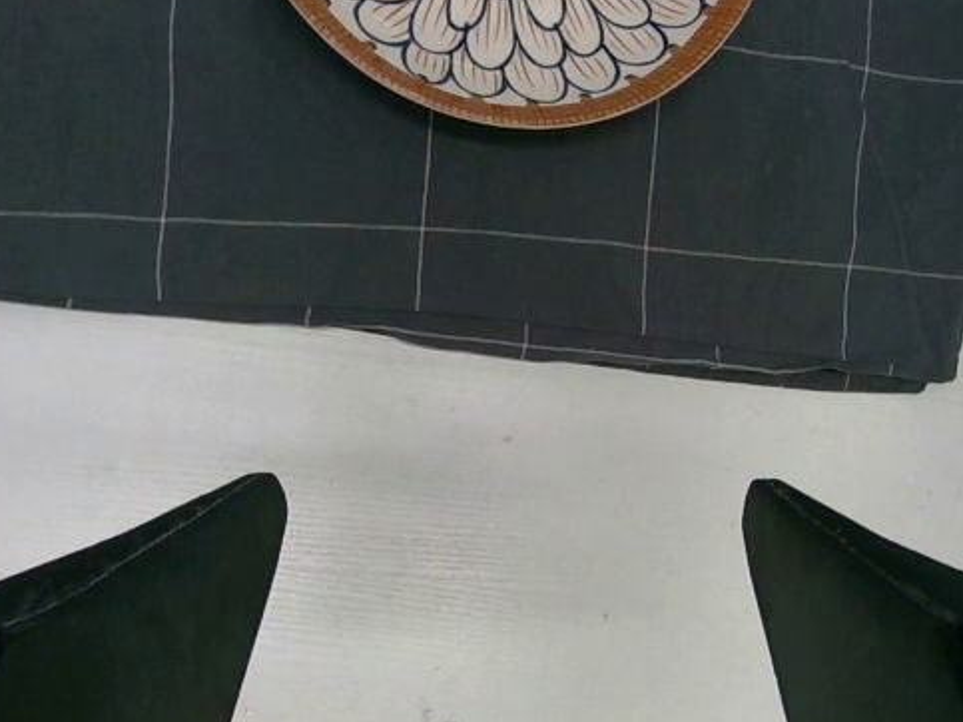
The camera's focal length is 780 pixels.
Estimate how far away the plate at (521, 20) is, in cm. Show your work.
True size ≈ 16.1 cm
Edges: (308, 19), (738, 19)
Apparent size = 738 - 308 = 430 px
Distance = focal length × true size / apparent size = 780 × 16.1 / 430 = 29.2 cm
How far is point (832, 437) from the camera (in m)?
0.366
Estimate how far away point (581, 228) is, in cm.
32.2
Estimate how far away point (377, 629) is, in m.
0.330
